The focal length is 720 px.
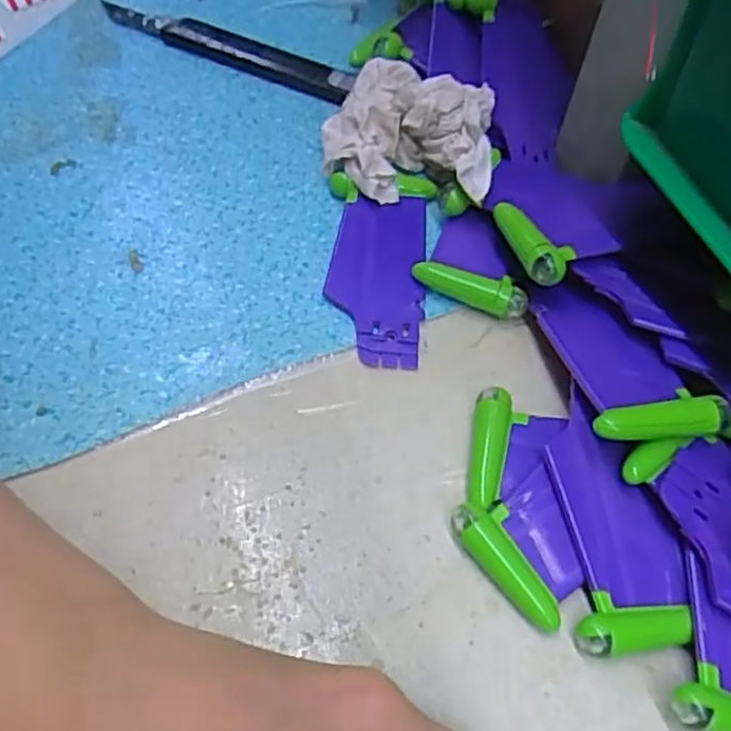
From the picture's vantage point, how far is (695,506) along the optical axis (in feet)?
0.721

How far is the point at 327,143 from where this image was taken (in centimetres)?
30.3

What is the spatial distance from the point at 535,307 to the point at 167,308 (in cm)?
13.9

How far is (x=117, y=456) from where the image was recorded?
0.246 meters

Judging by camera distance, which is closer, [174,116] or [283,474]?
[283,474]

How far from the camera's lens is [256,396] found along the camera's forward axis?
258mm

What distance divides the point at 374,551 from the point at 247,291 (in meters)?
0.113

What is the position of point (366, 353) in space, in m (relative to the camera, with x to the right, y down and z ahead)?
(0.000, -0.004, 0.268)

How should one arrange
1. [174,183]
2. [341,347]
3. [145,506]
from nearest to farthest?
[145,506] < [341,347] < [174,183]

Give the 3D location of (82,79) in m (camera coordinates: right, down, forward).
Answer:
(-0.133, -0.134, 0.337)

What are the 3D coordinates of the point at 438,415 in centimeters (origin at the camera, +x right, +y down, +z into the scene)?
(2.6, 1.8, 25.5)

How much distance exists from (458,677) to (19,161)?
10.60 inches

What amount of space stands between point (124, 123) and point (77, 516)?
183 mm

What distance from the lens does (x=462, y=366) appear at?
0.269 m

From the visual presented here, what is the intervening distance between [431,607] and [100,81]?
0.912ft

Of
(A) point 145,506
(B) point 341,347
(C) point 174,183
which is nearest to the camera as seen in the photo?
(A) point 145,506

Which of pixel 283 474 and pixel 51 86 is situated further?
pixel 51 86

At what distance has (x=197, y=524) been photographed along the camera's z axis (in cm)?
23.4

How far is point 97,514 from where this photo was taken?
233 mm

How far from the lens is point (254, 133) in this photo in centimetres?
32.7

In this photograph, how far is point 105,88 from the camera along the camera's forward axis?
335 mm

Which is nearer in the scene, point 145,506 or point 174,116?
point 145,506

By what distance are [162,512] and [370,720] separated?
108mm
